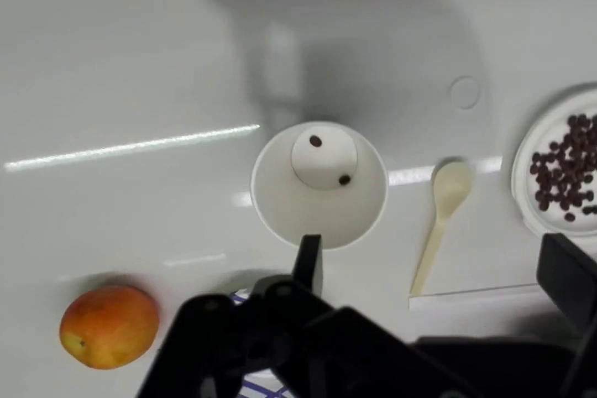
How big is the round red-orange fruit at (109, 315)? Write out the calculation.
Real size: about 7.4 cm
Edges: (109, 286), (109, 369)
Size in the image = 369 - 286 = 83 px
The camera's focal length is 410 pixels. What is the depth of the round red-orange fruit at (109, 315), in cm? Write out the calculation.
Depth = focal length * real size / size in the image = 410 * 7.4 / 83 = 36.6 cm
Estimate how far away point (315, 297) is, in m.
0.114
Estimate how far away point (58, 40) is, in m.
0.331
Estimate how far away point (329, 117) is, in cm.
35.9
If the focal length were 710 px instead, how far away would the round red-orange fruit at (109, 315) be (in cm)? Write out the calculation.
Depth = focal length * real size / size in the image = 710 * 7.4 / 83 = 63.3 cm
